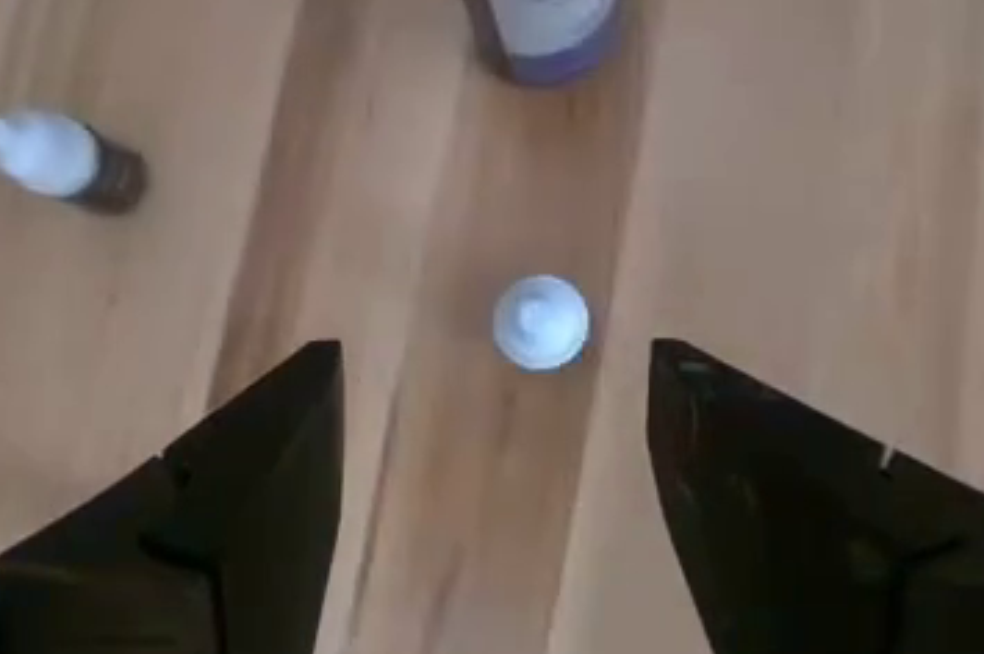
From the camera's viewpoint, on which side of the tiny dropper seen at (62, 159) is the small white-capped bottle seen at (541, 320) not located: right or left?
left

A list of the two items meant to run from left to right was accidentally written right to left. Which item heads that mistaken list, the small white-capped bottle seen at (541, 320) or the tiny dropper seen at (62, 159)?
the small white-capped bottle

